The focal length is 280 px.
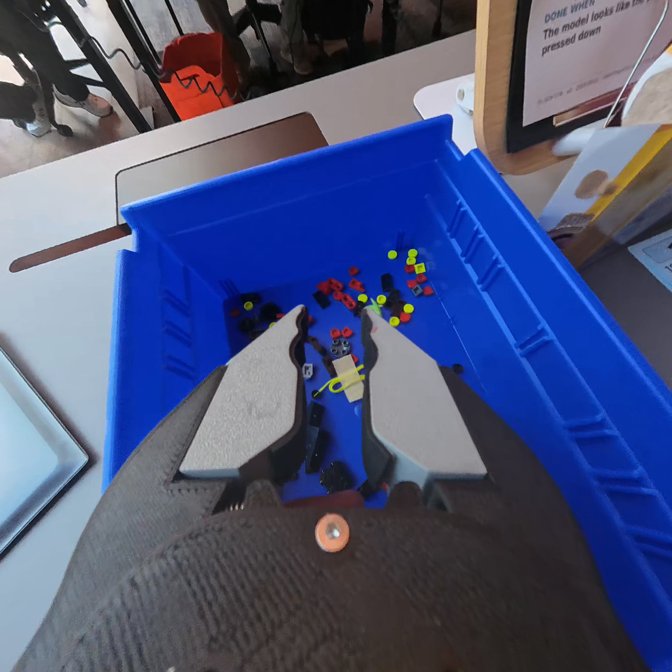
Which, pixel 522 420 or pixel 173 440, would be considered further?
pixel 522 420

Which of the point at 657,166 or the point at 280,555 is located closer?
the point at 280,555

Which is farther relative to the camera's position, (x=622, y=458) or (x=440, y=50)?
(x=440, y=50)

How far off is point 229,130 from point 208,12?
171.6cm

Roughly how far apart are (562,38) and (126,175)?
0.431 meters

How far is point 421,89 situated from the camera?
1.147 ft

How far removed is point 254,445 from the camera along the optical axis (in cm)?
6.9

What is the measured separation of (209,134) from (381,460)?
0.447 metres

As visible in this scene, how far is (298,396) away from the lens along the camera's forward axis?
8.2 cm

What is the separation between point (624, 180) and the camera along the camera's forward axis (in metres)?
0.126

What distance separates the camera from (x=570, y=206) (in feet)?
0.471

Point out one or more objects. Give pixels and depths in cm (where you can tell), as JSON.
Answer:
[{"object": "blue bin", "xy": [509, 276], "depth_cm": 15.7}, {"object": "yellow band", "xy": [347, 378]}, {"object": "grey tray", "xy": [29, 447], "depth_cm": 21.4}]

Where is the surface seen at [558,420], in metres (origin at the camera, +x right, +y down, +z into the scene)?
(0.116, 0.045, 0.148)

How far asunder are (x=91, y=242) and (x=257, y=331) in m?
0.232

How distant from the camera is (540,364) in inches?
5.95

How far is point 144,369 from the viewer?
14.2cm

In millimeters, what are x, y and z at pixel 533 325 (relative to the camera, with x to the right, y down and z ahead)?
(105, -6, 149)

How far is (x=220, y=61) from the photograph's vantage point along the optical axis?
4.895ft
